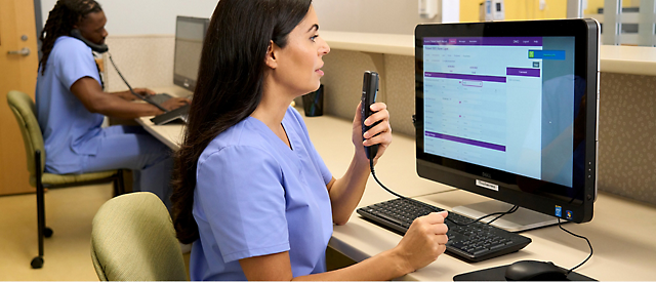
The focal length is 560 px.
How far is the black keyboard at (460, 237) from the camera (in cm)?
96.2
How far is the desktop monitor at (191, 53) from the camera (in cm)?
295.3
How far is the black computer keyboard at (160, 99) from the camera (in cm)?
285.7
